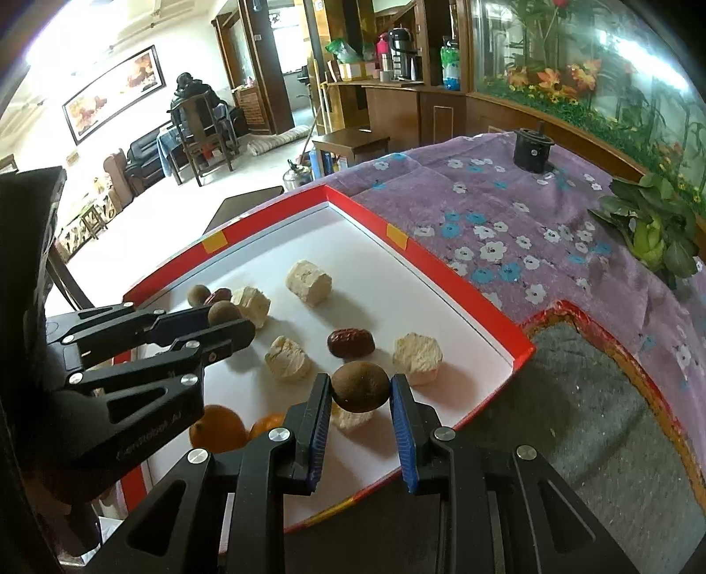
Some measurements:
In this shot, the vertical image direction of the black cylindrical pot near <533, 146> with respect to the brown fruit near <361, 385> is up.
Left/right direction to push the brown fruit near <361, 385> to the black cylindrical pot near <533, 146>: right.
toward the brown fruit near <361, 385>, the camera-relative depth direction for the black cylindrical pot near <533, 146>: closer
